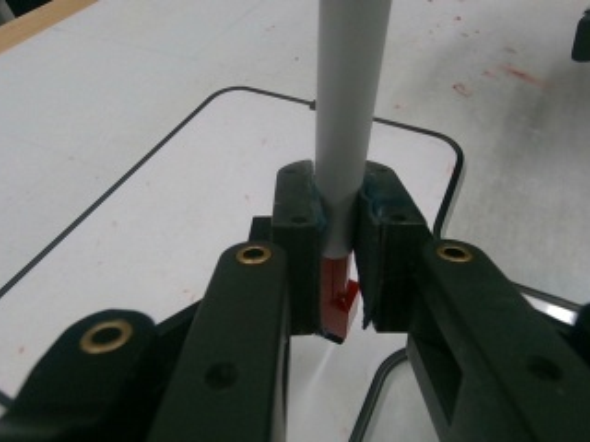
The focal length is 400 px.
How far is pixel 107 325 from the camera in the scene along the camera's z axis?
6.4cm

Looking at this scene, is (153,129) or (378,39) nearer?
(378,39)

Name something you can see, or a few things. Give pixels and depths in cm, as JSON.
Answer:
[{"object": "marker", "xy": [345, 139], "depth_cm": 8.7}]

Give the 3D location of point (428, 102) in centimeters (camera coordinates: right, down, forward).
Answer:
(8.4, -7.5, 24.9)

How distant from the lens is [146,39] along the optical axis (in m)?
0.329

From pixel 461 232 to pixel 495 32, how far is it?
20.9 cm

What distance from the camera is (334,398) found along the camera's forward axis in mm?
137

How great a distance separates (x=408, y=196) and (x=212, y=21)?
1.035 ft

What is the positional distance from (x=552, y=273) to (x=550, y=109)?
0.124 metres

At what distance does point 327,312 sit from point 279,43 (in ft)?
0.856

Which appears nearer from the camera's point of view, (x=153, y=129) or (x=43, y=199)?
(x=43, y=199)

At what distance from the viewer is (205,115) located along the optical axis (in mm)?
248

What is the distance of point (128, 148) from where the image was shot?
240mm

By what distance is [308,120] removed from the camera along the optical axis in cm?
23.7

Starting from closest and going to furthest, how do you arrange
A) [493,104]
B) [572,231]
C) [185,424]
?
[185,424]
[572,231]
[493,104]

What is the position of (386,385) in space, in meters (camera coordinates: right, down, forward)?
(0.033, 0.059, 0.142)

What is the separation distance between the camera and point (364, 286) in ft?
0.305

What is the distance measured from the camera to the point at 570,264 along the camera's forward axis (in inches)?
6.56
